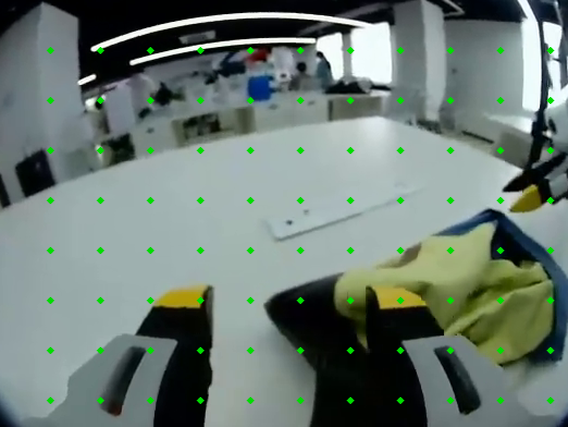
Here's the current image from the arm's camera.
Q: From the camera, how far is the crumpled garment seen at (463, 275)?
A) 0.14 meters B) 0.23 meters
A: A)
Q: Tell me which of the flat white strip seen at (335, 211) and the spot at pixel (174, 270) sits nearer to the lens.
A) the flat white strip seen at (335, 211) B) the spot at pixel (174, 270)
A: B)
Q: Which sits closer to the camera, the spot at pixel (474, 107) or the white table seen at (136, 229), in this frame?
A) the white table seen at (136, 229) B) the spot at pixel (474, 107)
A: A)
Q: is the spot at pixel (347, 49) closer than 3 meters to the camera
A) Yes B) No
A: B)
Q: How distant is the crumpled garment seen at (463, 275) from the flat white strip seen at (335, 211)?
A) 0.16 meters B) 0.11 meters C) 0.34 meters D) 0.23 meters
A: D)
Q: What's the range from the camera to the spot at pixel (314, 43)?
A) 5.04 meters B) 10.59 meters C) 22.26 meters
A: A)
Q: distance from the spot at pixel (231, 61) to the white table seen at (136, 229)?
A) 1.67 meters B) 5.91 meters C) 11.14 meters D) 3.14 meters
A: B)
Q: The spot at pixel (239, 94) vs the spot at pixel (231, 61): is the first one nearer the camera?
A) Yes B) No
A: A)
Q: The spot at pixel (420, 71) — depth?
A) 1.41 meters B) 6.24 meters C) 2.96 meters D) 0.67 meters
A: C)
